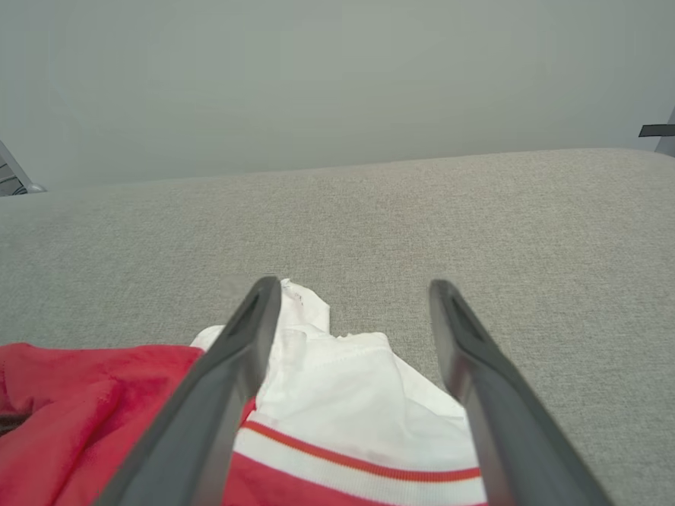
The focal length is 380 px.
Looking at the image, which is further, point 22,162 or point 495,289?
point 22,162

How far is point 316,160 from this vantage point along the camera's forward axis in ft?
2.166

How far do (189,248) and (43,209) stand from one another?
0.247m

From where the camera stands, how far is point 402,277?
0.273 metres

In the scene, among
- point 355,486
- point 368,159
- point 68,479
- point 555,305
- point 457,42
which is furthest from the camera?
point 368,159

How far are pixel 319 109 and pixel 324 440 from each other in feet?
1.786

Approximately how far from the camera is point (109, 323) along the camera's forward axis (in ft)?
0.894

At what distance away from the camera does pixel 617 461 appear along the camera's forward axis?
0.573 ft

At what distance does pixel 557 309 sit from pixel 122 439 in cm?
26.1

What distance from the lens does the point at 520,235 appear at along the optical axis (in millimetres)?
296

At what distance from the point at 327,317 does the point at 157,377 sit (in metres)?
0.107

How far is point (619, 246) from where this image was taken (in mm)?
279

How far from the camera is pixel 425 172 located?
1.333ft

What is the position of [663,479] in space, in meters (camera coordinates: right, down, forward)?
(0.155, 0.108, 0.167)

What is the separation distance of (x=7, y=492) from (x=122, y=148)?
2.191ft

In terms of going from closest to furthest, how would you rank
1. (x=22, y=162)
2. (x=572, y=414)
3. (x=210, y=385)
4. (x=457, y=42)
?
(x=210, y=385) → (x=572, y=414) → (x=457, y=42) → (x=22, y=162)

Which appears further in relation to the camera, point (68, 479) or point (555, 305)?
point (555, 305)

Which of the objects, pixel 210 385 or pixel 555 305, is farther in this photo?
pixel 555 305

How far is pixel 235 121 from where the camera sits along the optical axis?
0.628 m

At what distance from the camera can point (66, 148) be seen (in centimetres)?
70.3

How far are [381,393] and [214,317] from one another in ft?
0.480

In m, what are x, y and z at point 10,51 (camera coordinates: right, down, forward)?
(-0.530, -0.327, 0.582)

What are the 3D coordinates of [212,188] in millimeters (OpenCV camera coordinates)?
(-141, -72, 421)
